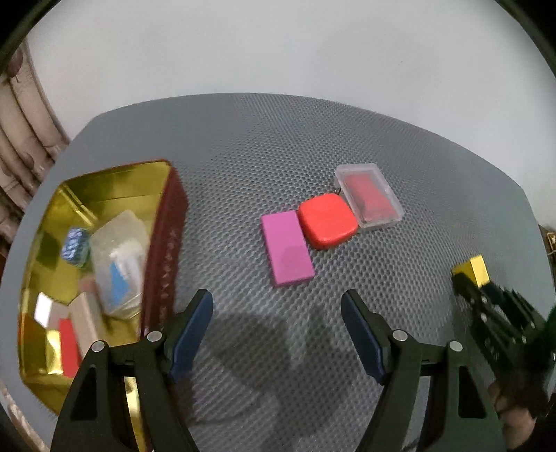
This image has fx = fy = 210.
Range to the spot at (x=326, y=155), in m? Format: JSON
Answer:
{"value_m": 0.233}
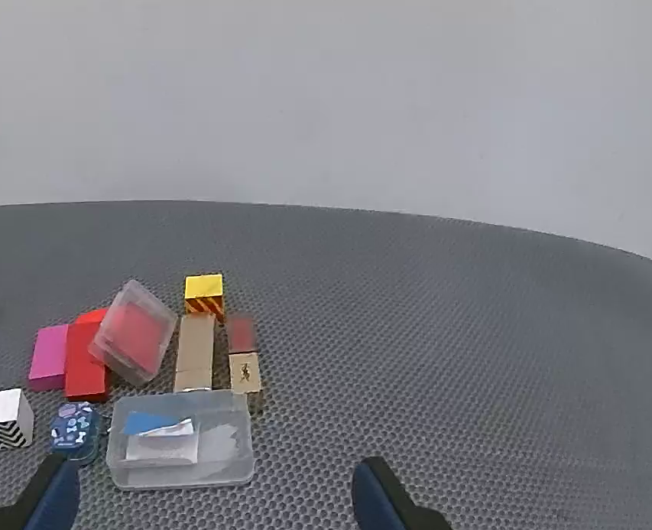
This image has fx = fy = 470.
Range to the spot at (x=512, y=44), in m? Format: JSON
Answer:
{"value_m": 0.490}
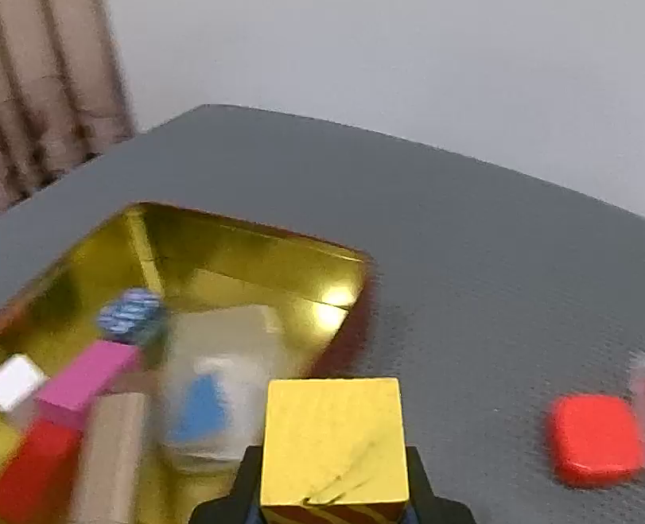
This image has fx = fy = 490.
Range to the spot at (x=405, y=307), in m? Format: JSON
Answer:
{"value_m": 0.281}
